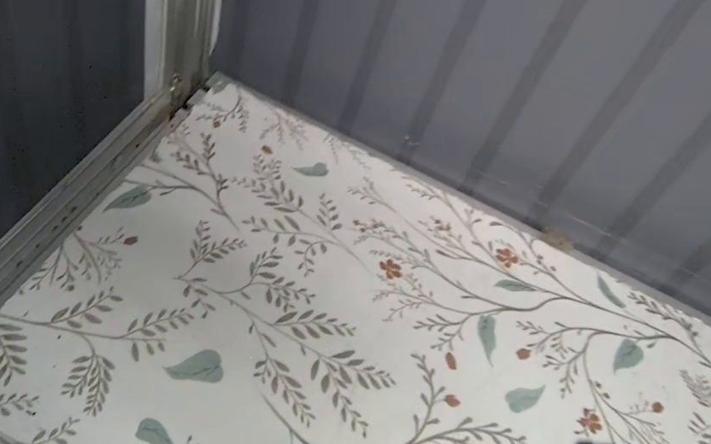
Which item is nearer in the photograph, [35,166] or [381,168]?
[35,166]

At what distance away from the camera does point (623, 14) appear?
36.7 centimetres

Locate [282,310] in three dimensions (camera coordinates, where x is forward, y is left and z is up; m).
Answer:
(0.354, 0.046, -0.048)

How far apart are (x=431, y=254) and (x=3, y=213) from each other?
11.58 inches

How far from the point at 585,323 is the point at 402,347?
5.35 inches

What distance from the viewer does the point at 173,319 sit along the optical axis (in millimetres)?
329

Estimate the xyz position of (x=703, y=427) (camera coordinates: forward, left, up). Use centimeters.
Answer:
(39.7, -21.0, -11.4)

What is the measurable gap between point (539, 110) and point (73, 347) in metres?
0.34

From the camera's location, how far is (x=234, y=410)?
0.31 m

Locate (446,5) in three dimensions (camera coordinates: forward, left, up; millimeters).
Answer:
(397, -62, 143)

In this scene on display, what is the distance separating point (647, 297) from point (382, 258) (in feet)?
0.65

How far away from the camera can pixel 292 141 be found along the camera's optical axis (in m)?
0.44

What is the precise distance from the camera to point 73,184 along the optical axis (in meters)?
0.40

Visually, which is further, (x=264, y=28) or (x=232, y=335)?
(x=264, y=28)

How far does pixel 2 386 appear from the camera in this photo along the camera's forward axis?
0.28 metres

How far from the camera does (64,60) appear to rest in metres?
0.35

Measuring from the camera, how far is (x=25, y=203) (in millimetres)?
382

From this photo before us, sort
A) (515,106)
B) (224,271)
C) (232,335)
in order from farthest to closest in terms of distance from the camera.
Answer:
1. (515,106)
2. (224,271)
3. (232,335)

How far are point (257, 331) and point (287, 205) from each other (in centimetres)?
9.3

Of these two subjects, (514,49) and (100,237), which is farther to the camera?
(514,49)

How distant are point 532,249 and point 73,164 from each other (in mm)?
350

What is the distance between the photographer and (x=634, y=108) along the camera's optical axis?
40.5 cm

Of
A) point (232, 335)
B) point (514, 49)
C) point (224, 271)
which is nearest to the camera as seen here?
point (232, 335)
